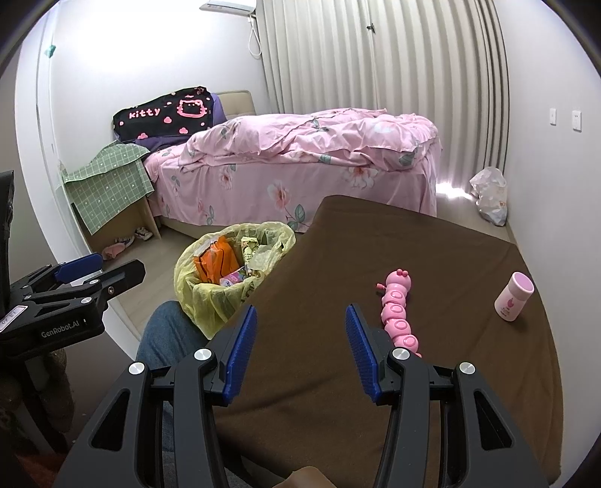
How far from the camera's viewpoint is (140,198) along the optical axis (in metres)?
1.35

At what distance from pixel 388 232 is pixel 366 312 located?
222 millimetres

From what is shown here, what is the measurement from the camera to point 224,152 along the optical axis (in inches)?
35.33

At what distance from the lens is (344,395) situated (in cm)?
20.6

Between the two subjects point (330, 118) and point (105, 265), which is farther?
point (105, 265)

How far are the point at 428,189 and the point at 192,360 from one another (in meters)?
0.70

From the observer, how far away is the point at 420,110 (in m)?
1.71

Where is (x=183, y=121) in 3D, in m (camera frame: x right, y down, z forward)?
(-1.057, -1.171, 1.649)

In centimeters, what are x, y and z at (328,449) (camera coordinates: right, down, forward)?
(2.6, 18.5, 15.7)

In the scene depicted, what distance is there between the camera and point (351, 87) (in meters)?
1.95

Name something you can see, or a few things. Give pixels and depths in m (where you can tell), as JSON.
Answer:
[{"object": "small pink bottle", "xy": [513, 297]}, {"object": "brown table", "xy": [338, 375], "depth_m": 0.226}, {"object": "pink caterpillar toy", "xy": [396, 312], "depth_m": 0.266}]

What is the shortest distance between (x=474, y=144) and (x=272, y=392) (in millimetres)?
2410

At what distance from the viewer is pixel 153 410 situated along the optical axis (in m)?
0.05

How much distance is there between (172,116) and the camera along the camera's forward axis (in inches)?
61.19

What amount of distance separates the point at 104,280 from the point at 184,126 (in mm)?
2137

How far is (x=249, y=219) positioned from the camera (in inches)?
39.53

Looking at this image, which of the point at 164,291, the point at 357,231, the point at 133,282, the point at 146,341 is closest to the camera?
the point at 133,282

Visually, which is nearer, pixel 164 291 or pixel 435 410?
pixel 435 410
